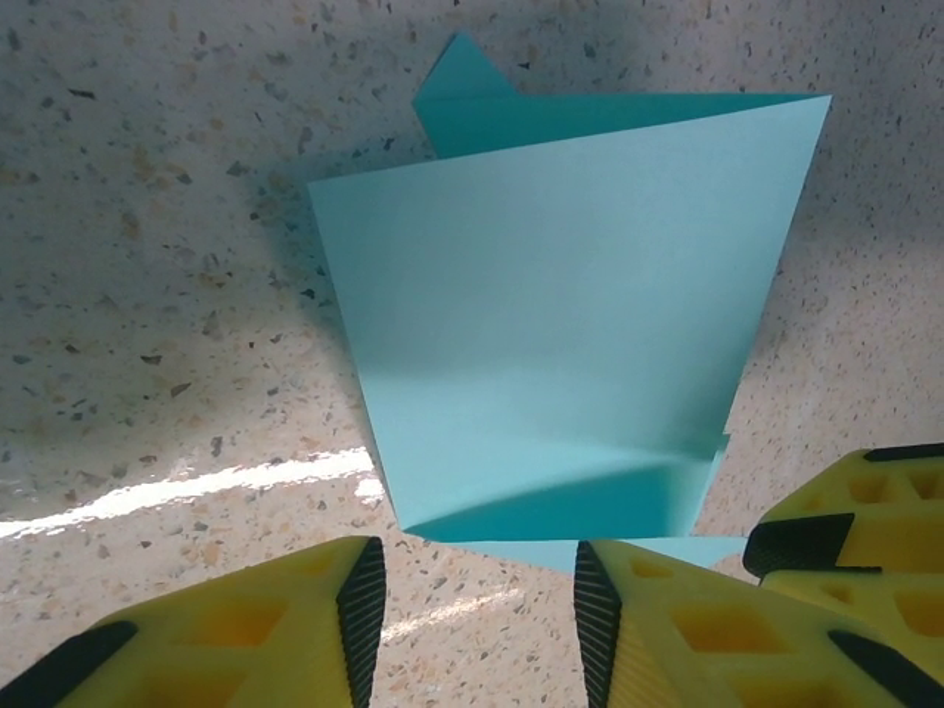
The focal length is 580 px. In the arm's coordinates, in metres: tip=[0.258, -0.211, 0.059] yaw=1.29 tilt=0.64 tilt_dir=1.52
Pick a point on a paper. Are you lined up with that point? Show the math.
Paper: pixel (552, 288)
Going straight down, the gripper lands at: (352, 443)
Error right in the image ~ 0.038 m
Error up in the image ~ 0.036 m
Image right, in the arm's axes = (cos(yaw), sin(yaw)) = (cos(1.29), sin(1.29)) = (0.277, 0.961)
Image up, in the arm's axes = (-sin(yaw), cos(yaw)) = (-0.961, 0.277)
Move = error right * image right + error up * image up = 0.038 * (0.277, 0.961) + 0.036 * (-0.961, 0.277) = (-0.024, 0.046) m
Target = tip + move = (0.258, -0.211) + (-0.024, 0.046) = (0.234, -0.165) m
Distance to move = sqrt((-0.024)**2 + 0.046**2) = 0.052 m
Lined up (within 0.02 m)? 0.052 >= 0.02, so no
